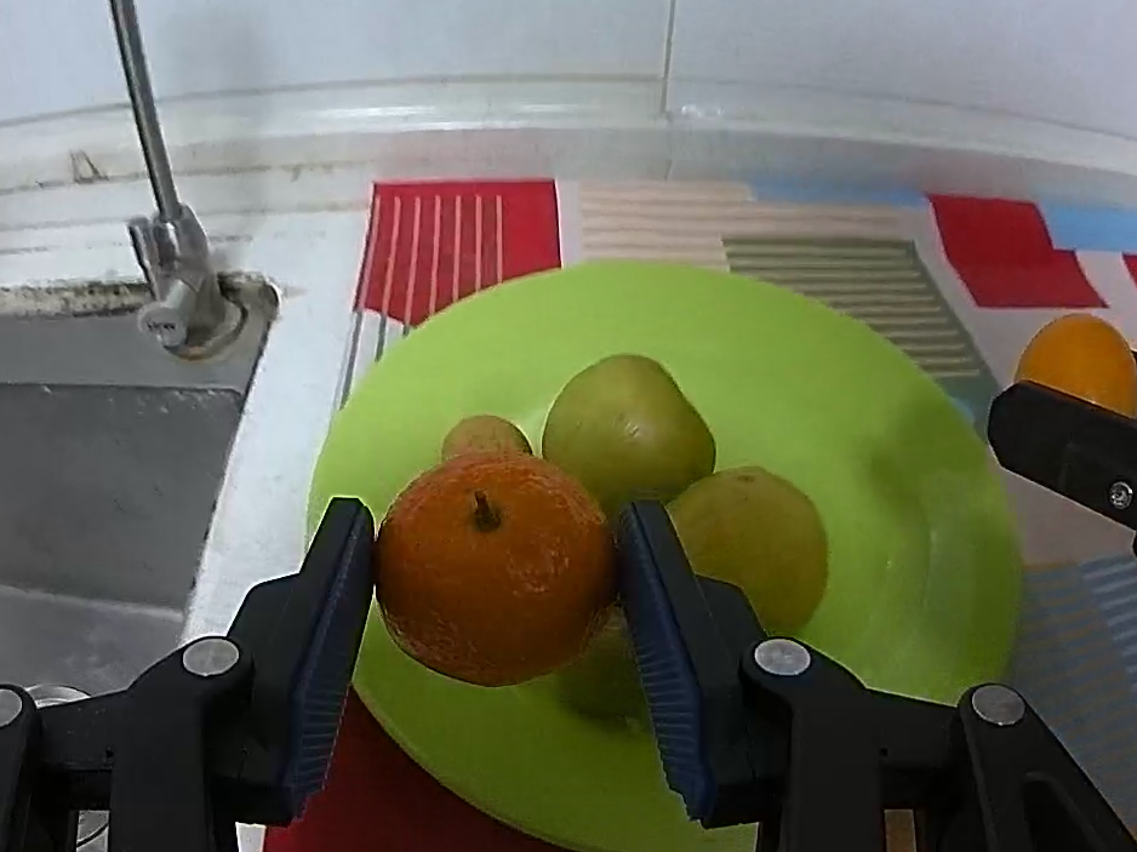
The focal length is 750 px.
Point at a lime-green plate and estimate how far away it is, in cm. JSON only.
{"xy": [795, 387], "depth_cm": 25.8}
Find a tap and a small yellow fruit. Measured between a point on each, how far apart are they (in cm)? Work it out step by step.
Tap: at (189, 310), depth ≈ 28.8 cm
Small yellow fruit: at (486, 426), depth ≈ 21.9 cm
Gap across the image ≈ 12.8 cm
Depth gap = 28.8 - 21.9 = 6.9 cm
Straight-line distance = √(gap across the image² + depth gap²) = √(12.8² + 6.9²) = 14.5 cm
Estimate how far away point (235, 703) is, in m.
0.070
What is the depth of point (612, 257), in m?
0.331
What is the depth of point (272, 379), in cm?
28.2
